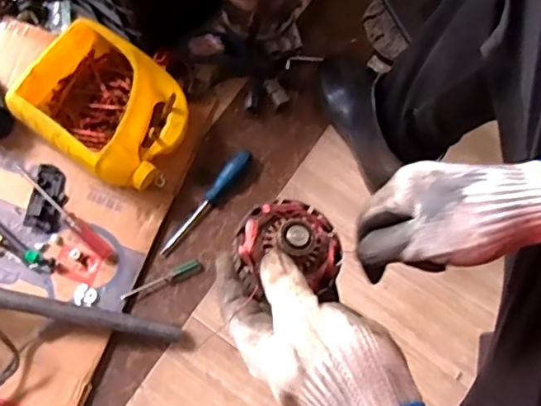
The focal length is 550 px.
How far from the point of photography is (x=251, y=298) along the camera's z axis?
0.38 m

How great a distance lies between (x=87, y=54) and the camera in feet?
2.87

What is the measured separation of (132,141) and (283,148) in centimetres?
23.8

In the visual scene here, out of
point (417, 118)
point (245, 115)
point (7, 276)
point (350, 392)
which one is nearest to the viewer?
point (350, 392)

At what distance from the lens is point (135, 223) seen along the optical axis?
82.6cm

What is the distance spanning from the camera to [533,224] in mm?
342

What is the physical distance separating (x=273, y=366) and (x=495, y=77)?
32.8 cm

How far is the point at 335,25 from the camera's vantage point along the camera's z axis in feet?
3.04

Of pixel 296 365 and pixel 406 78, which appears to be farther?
pixel 406 78

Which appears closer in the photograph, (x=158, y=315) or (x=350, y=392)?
(x=350, y=392)

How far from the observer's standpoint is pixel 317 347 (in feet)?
1.03

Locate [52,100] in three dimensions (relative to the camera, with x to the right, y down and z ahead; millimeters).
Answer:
(-333, -157, 858)

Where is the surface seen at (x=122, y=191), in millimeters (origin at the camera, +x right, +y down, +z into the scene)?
(-220, -18, 832)

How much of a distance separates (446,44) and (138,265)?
520mm

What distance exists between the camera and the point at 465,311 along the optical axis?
2.720 ft

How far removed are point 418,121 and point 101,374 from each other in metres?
0.55

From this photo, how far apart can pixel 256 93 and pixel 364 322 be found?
60.7 cm

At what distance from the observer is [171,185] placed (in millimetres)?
844

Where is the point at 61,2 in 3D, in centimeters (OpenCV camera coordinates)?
(-34.3, -33.0, 92.2)

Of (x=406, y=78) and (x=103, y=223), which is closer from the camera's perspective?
(x=406, y=78)

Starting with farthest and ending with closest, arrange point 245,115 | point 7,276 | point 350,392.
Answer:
1. point 245,115
2. point 7,276
3. point 350,392

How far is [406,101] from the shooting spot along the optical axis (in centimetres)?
65.3

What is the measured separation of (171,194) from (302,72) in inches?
11.65
